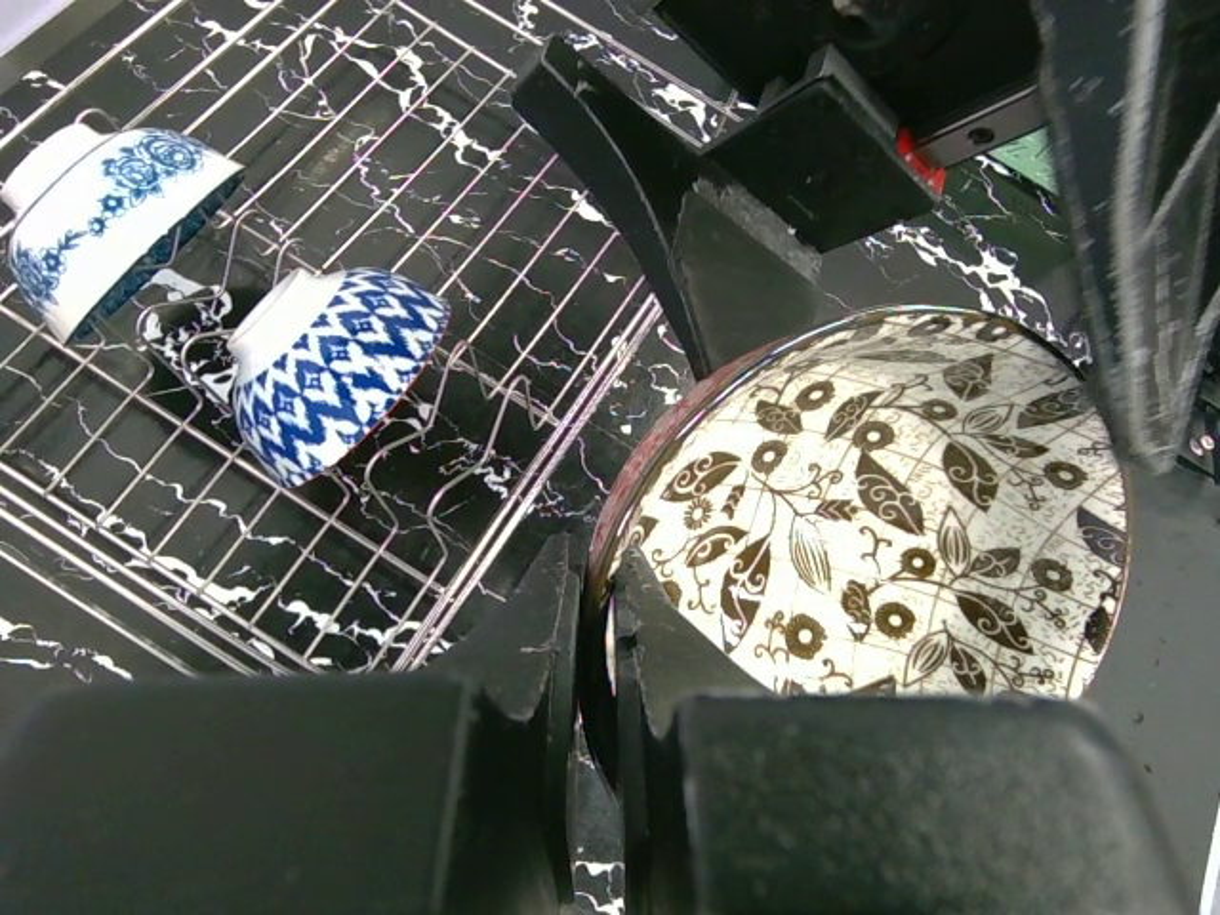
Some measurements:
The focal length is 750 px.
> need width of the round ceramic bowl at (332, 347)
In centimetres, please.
The span of the round ceramic bowl at (332, 347) from edge to edge is 9.7 cm.
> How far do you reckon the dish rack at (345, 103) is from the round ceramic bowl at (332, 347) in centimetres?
In the real scene, the dish rack at (345, 103) and the round ceramic bowl at (332, 347) are separated by 26.7 cm, point to point.
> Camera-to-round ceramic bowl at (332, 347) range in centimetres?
The depth at the round ceramic bowl at (332, 347) is 30.0 cm.
